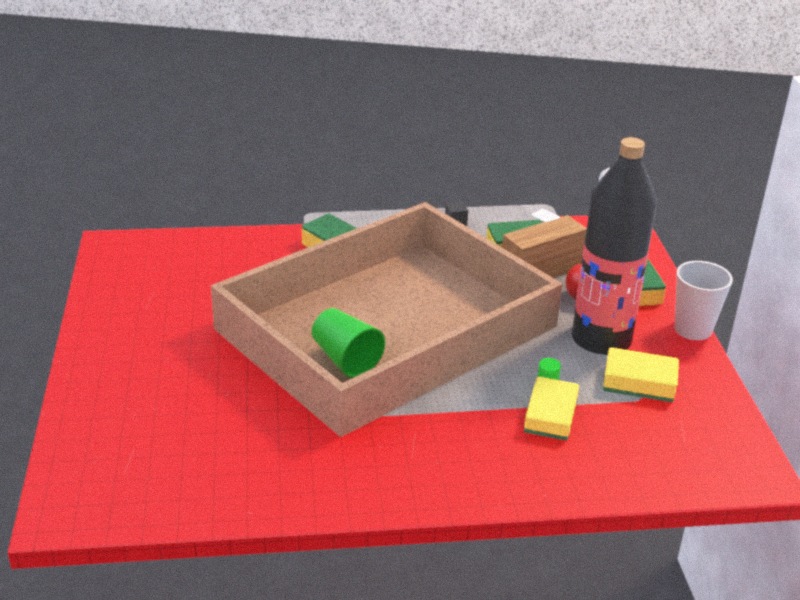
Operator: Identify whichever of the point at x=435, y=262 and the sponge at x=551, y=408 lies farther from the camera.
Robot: the point at x=435, y=262
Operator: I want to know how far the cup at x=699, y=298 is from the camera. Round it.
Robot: approx. 1.6 meters
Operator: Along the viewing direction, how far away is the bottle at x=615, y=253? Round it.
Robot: approx. 1.5 meters
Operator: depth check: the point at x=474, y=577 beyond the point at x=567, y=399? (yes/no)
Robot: yes
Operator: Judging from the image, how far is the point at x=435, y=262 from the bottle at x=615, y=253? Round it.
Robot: approx. 0.4 meters
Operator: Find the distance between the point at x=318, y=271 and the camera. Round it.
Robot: approx. 1.7 meters
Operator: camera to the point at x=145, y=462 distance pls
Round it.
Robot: approx. 1.4 meters
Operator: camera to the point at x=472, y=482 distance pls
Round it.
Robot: approx. 1.4 meters
